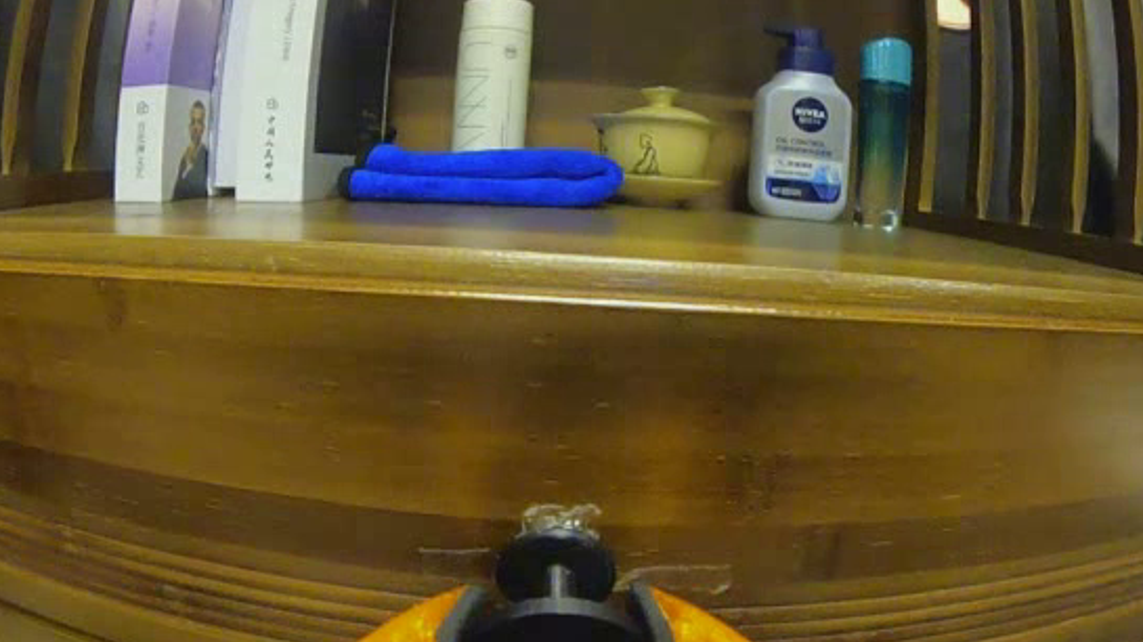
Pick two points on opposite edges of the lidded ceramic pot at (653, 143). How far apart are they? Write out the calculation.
Physical span ≈ 6.7 cm
Edge pixels: (600, 148), (712, 144)
Span in pixels = sqrt((712 - 600)^2 + (148 - 144)^2) = 112 px
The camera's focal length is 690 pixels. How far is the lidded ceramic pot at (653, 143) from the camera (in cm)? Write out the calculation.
Distance = focal length * physical span / span in pixels = 690 * 6.7 / 112 = 41.3 cm
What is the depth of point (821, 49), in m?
0.379
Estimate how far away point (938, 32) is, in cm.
42.5
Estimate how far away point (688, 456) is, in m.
0.148
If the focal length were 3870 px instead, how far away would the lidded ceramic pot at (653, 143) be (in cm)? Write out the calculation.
Distance = focal length * physical span / span in pixels = 3870 * 6.7 / 112 = 231.5 cm
